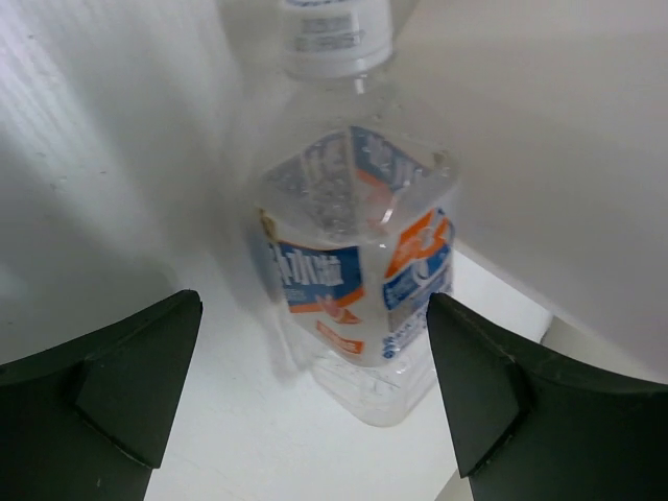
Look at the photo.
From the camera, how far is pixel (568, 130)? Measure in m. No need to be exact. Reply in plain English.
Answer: Along the camera's viewing axis, pixel (568, 130) is 0.13 metres out.
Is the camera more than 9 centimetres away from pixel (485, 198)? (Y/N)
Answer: Y
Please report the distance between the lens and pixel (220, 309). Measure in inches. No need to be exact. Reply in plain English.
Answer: Pixel (220, 309) appears at a camera distance of 7 inches.
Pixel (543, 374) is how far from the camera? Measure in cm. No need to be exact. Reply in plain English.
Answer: Looking through the camera, pixel (543, 374) is about 8 centimetres away.
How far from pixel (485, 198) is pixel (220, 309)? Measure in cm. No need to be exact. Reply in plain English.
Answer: Between pixel (220, 309) and pixel (485, 198), the distance is 12 centimetres.
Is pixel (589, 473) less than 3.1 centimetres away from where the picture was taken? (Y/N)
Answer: N
